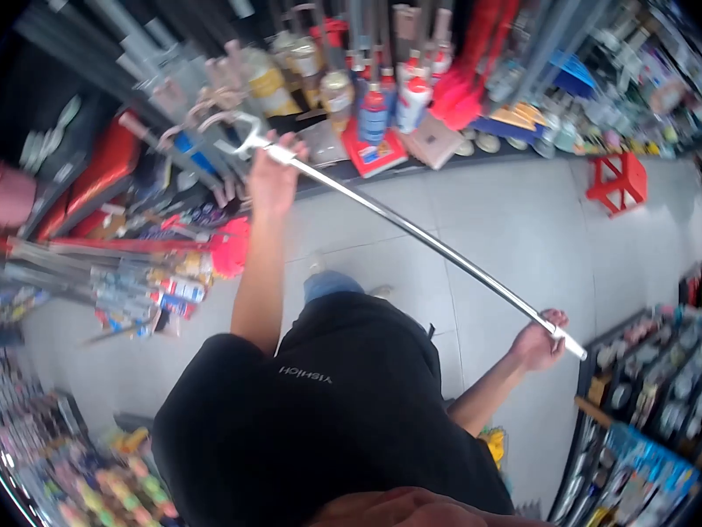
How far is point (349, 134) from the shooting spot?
3.941ft

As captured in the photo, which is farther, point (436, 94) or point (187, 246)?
point (187, 246)

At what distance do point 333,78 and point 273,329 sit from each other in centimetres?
78.6

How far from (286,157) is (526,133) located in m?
1.38

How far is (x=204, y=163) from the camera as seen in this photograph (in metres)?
1.05

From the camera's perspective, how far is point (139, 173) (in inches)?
36.85

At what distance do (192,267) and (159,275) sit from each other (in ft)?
0.86

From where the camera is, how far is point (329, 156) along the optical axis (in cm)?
145.6

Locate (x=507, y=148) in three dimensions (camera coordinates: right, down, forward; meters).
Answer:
(1.014, -0.745, 1.430)

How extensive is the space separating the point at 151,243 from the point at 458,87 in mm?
1953

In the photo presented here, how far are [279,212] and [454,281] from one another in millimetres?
1239

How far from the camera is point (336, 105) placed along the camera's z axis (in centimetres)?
86.8

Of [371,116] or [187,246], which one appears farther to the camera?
[187,246]

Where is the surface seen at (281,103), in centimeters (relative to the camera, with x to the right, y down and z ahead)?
(-26.2, -59.8, 86.5)

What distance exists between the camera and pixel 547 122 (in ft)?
3.37

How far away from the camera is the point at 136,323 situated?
1.55m

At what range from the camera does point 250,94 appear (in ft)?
2.38

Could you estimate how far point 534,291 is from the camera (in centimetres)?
122.6

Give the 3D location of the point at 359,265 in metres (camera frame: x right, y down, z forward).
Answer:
(0.051, 0.012, 1.644)

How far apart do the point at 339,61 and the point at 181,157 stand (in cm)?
74.0
